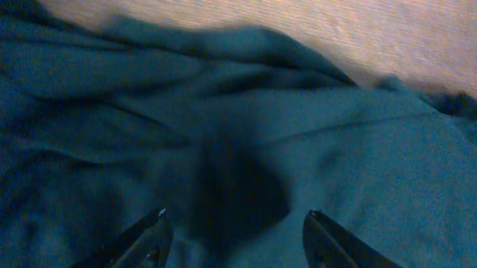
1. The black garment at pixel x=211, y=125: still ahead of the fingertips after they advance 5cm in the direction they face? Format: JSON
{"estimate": true}
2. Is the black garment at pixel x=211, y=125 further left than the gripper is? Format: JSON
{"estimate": true}
